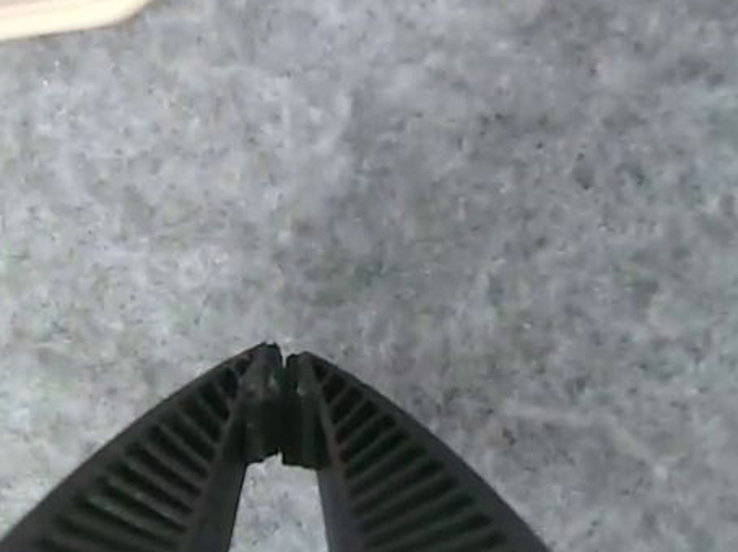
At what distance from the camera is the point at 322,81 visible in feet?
0.433

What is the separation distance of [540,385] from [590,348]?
0.035 ft

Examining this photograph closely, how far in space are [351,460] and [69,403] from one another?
0.066 meters

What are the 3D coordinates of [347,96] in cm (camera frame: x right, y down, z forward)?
(-0.4, -3.3, 13.2)

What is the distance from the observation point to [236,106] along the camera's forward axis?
13.4 cm

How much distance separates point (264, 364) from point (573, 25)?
7.9 centimetres

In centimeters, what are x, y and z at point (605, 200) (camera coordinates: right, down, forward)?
(4.1, -1.3, 12.7)

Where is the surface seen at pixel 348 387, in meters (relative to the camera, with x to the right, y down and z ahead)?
(-0.003, 0.017, 0.115)

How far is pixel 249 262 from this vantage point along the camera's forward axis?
13.4cm

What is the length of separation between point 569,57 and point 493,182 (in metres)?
0.025

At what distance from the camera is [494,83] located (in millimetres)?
129

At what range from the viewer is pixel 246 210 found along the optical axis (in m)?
0.134

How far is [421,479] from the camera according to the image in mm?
98

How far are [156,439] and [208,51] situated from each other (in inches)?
2.84

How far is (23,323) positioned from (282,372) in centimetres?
5.2

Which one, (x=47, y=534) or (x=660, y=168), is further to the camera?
(x=660, y=168)

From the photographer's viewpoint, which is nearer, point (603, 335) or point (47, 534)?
point (47, 534)

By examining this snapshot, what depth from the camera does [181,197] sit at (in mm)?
135

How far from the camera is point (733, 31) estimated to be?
125mm

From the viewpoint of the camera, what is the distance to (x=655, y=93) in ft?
0.414
